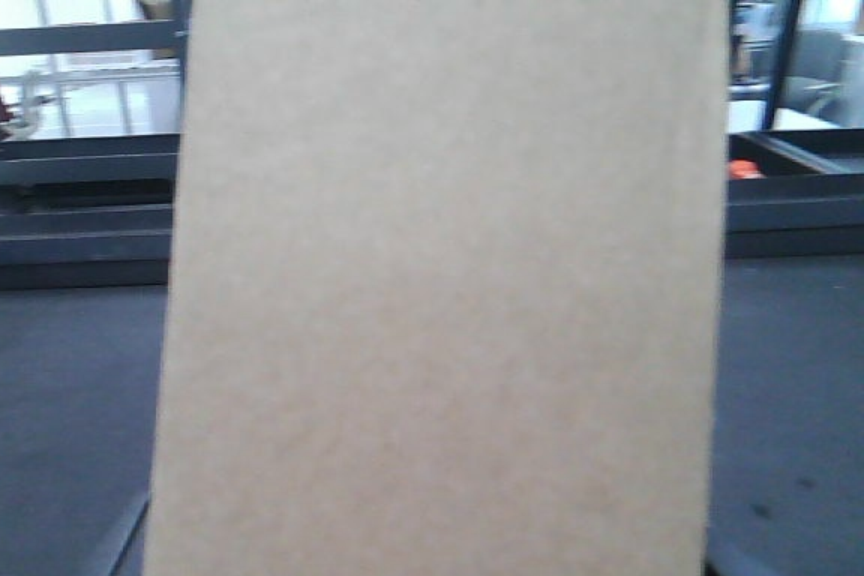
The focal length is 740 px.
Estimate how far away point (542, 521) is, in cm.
7.6
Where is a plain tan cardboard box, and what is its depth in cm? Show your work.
Location: (444, 377)
Endpoints: (165, 344), (715, 377)
Apparent span = sqrt((715 - 165)^2 + (377 - 344)^2) = 551 px
Actual span ≈ 5.8 cm
Distance from the camera = focal length * actual span / apparent span = 740 * 5.8 / 551 = 7.8 cm
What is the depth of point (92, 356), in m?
0.846
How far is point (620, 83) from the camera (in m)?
0.076
